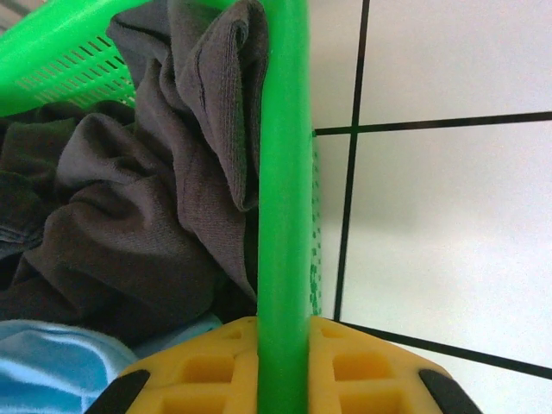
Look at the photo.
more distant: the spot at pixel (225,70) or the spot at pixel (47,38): The spot at pixel (47,38).
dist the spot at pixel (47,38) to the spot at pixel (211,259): 145 mm.
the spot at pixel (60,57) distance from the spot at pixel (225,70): 148 mm.
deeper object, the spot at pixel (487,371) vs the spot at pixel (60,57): The spot at pixel (60,57).
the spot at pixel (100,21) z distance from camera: 157 mm.
